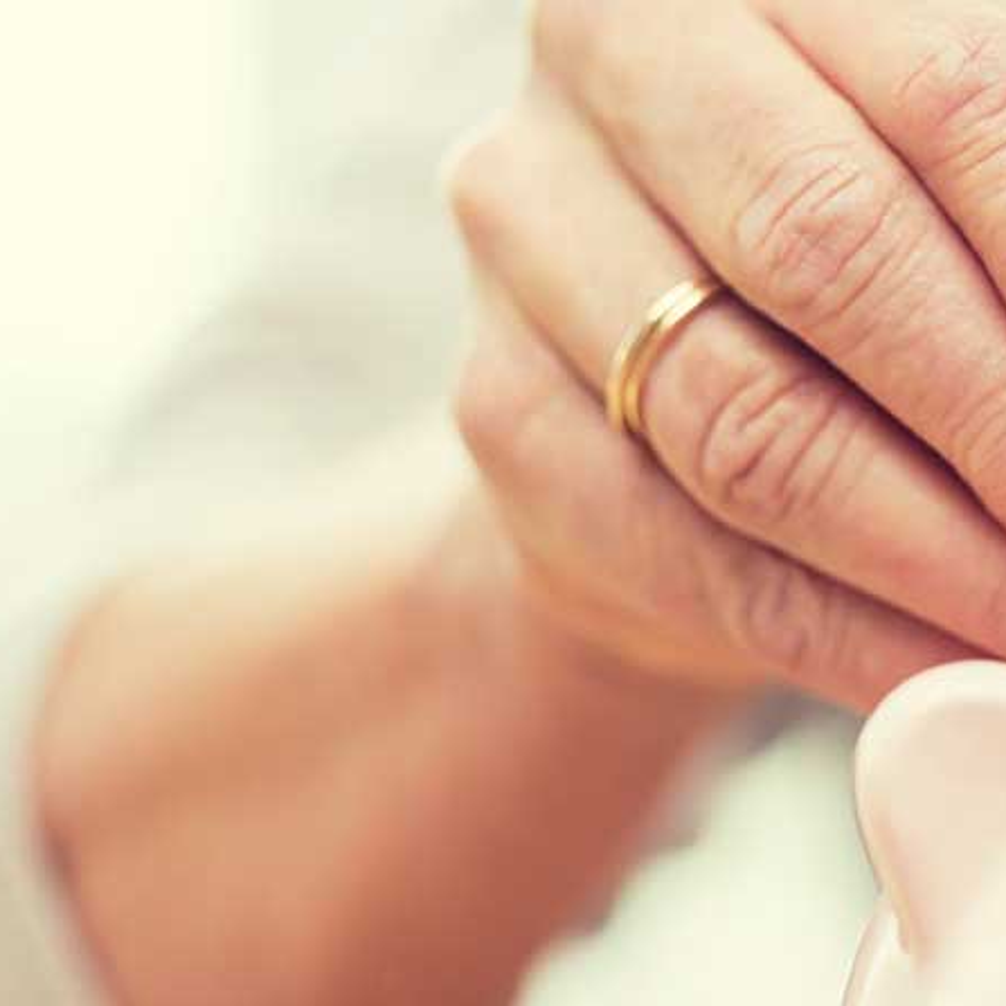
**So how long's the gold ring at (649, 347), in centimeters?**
2.0 centimetres.

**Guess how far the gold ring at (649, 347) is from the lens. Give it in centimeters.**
51.5 centimetres.

